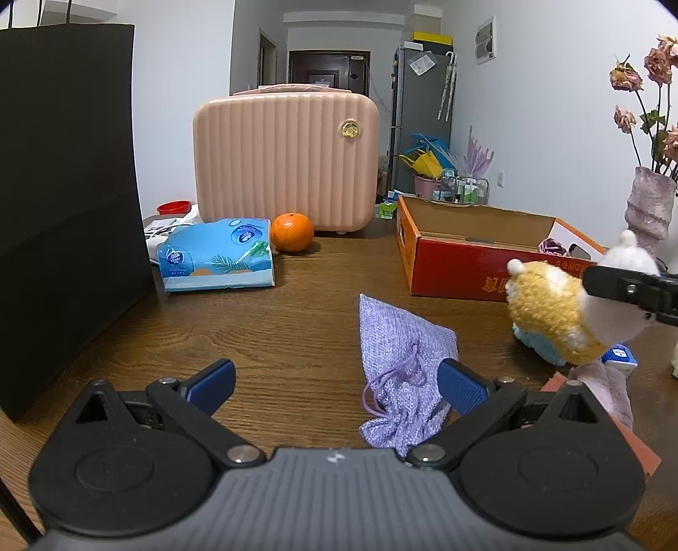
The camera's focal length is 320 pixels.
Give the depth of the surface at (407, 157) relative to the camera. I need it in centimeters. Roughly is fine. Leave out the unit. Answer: 264
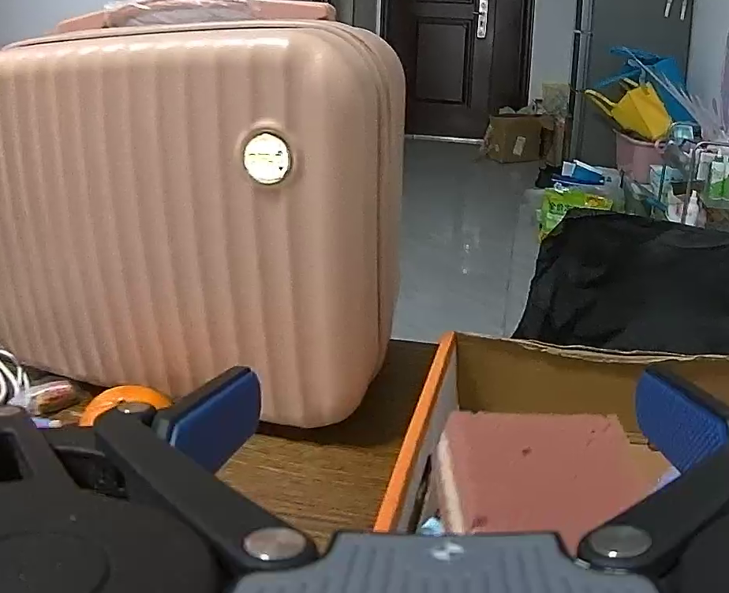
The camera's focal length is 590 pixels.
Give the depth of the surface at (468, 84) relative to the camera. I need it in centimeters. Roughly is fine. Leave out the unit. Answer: 427
